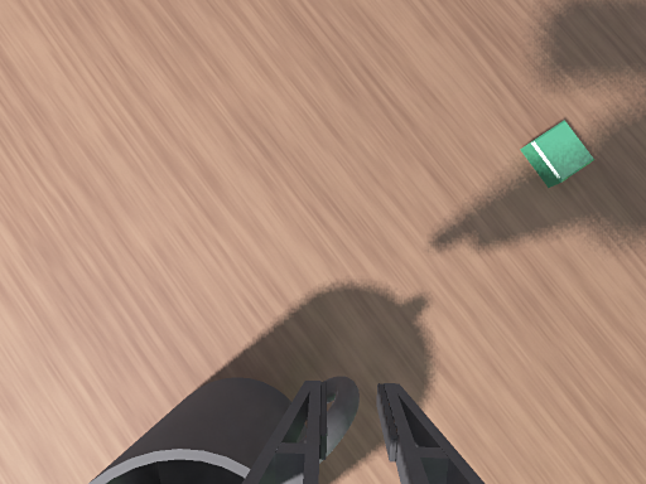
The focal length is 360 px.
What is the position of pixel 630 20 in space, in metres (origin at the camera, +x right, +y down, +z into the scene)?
(0.208, -0.150, 0.243)

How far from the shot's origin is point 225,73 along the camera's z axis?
22.6 cm

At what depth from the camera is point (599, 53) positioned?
23.9 centimetres

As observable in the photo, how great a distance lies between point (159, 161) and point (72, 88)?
7.2 cm

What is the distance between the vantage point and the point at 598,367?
0.692ft

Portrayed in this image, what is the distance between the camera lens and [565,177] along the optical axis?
0.212 metres

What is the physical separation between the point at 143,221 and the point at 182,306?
0.183 feet

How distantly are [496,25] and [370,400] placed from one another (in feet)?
0.827

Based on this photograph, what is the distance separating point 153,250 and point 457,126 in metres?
0.201

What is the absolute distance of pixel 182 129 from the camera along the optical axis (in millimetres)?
220

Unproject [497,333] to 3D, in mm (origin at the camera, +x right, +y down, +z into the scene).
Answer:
(103, 54, 211)

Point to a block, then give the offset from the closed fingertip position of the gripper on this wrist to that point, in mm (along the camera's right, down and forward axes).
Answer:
(557, 154), offset (131, -98, 105)

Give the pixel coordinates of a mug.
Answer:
[221,434]

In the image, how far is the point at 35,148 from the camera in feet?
0.703

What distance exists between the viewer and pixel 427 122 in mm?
227

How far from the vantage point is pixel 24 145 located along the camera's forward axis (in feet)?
0.702
